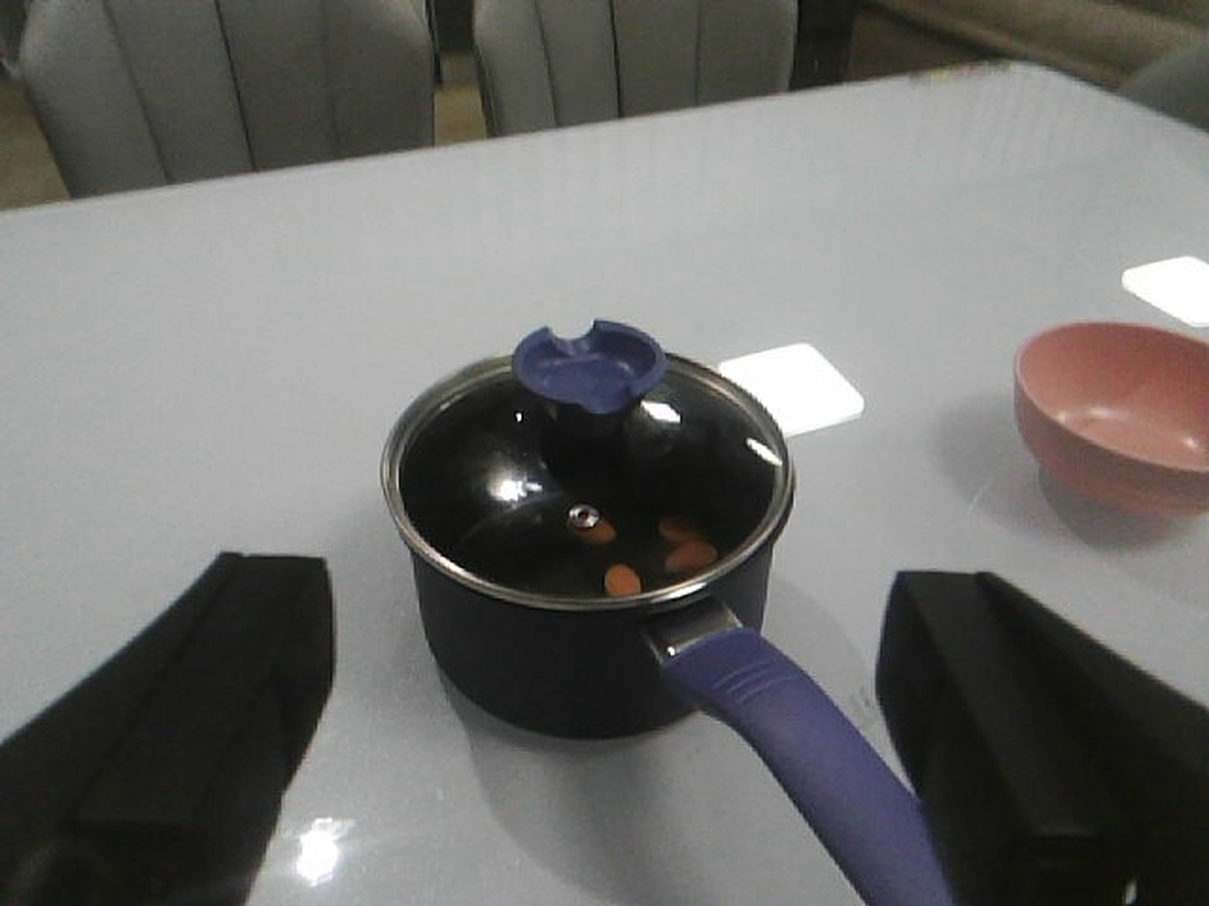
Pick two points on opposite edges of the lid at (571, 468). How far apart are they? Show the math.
True size: about 16.7 cm
Opposite edges: (387, 490), (784, 443)
Size in the image = sqrt((784 - 387)^2 + (490 - 443)^2) = 400 px
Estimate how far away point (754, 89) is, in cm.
135.9
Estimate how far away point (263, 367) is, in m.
0.60
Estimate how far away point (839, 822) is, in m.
0.26
